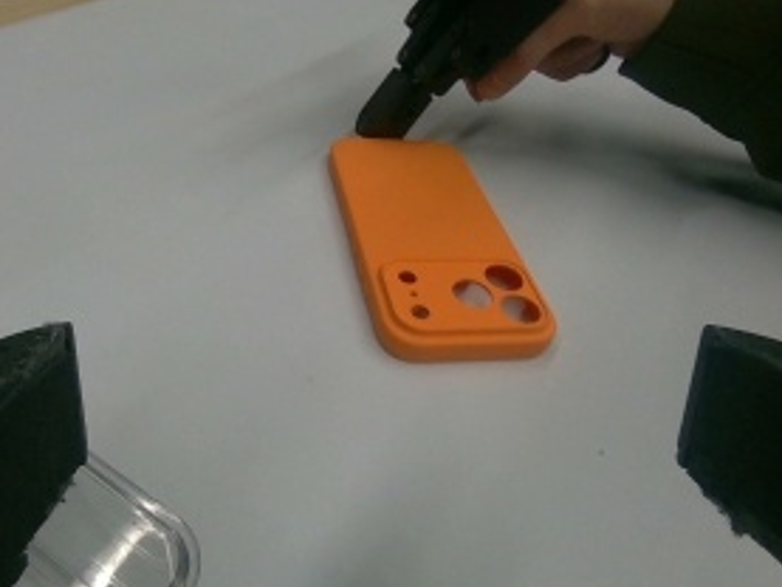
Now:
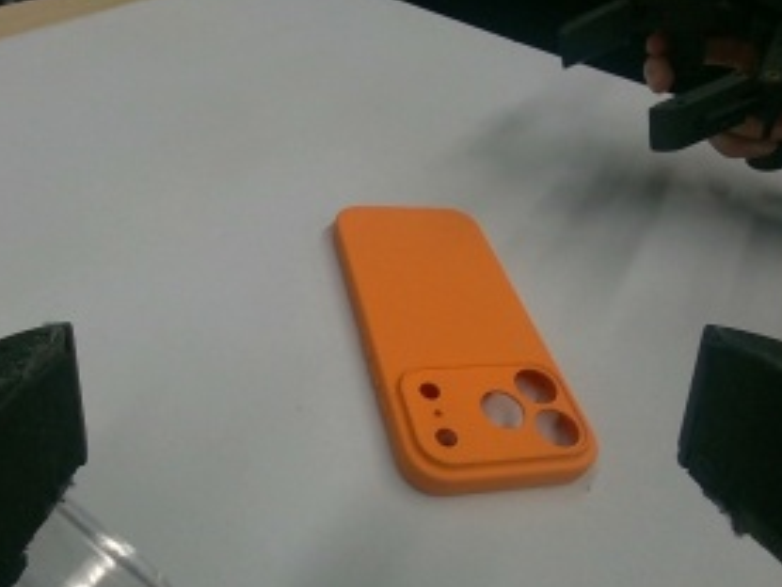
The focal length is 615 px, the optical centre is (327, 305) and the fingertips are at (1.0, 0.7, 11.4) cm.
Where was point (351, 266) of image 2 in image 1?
[343, 185]
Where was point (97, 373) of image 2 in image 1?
[105, 355]
